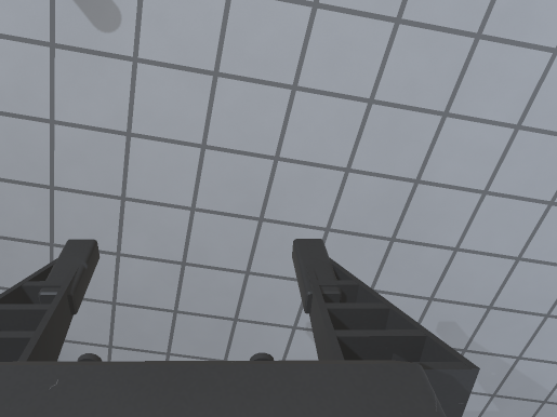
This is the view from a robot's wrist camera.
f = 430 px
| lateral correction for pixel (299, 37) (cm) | 5.2 to the right |
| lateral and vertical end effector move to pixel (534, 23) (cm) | 18.0 to the right, 5.5 up |
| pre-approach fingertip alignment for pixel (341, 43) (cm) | 7.5 to the right, 4.4 up |
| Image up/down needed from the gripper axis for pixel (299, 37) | up |
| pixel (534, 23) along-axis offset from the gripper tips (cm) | 12.5 |
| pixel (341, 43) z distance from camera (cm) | 23.9 |
